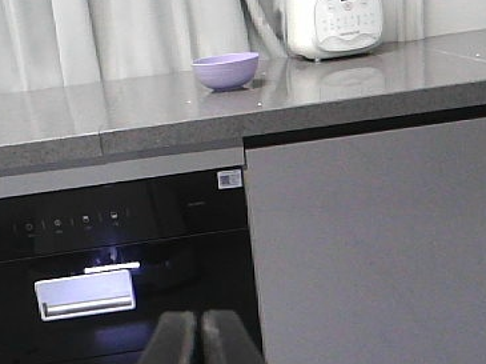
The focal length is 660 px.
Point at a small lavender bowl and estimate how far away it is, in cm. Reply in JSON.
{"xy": [223, 72], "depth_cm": 123.3}
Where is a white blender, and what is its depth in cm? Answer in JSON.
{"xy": [332, 6], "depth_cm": 142.7}
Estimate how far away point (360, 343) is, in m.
1.209
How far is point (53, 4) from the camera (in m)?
1.605
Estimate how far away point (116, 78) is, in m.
1.672
